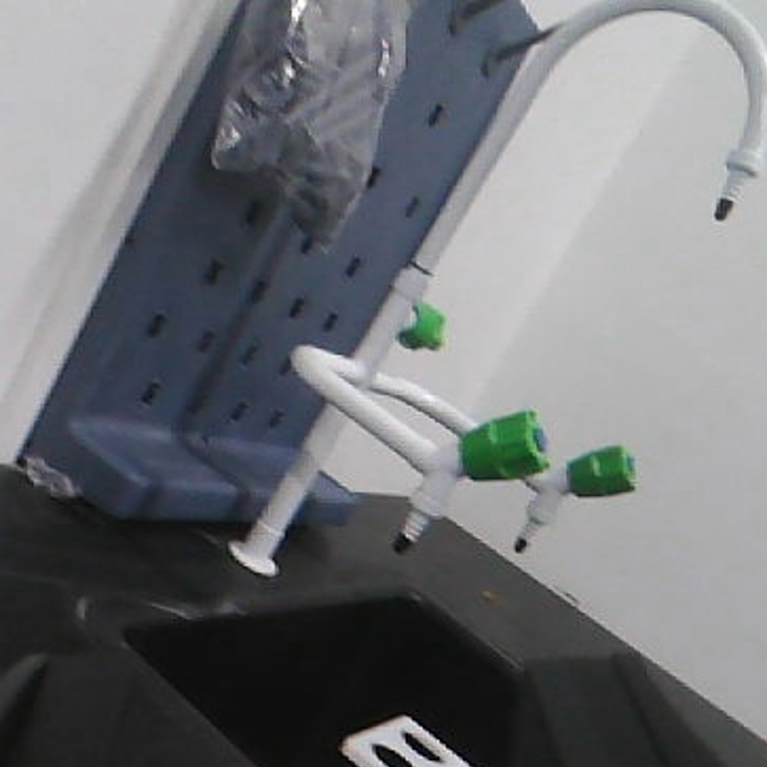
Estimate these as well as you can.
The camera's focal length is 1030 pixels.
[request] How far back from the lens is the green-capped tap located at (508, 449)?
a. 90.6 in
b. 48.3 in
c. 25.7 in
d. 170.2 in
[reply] c.
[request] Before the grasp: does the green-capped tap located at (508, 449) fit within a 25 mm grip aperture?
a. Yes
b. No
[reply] b.
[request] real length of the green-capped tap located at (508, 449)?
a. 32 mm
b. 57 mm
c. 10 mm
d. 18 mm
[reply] b.
